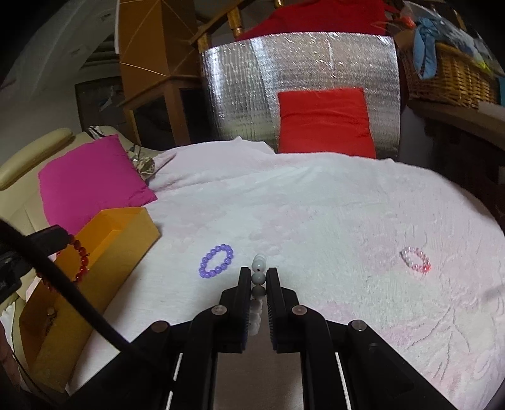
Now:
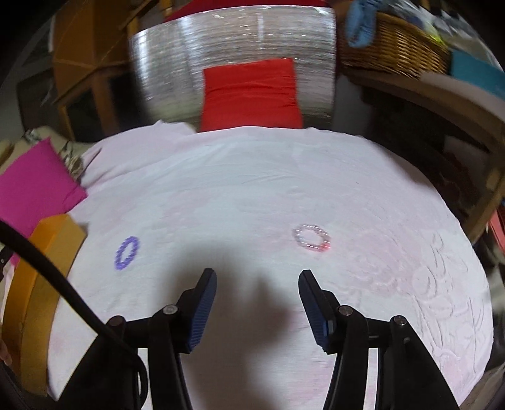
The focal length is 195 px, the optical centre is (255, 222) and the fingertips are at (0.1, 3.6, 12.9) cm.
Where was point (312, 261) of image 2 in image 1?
[418, 281]
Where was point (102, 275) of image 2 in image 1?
[181, 282]
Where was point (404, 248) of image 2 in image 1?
[480, 273]
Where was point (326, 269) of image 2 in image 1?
[429, 288]
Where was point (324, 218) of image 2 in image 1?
[420, 242]
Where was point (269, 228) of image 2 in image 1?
[378, 248]
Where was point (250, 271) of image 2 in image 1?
[369, 288]
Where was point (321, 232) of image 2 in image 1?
[422, 255]
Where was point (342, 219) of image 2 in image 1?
[435, 244]
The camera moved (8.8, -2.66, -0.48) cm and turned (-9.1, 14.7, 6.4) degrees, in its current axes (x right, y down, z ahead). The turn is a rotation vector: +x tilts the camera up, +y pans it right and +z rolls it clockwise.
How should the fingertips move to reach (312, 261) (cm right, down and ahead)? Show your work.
Same point in image 1: (418, 281)
Lens distortion: too large to triangulate
Depth by eye ≈ 23.1 cm
Right of the camera ≈ 7.0 cm
Down from the camera ≈ 4.9 cm
Offset = (right, down, depth) - fingertips = (7.0, 4.9, 23.1) - (0.1, 3.6, 12.9) = (6.9, 1.3, 10.2) cm
Between the fingers? no
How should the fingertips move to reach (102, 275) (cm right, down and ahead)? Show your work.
Same point in image 1: (181, 282)
Lens distortion: too large to triangulate
Depth by eye ≈ 22.9 cm
Right of the camera ≈ -24.5 cm
Down from the camera ≈ 8.5 cm
Offset = (right, down, depth) - fingertips = (-24.5, 8.5, 22.9) - (0.1, 3.6, 12.9) = (-24.6, 4.9, 10.0) cm
Between the fingers? no
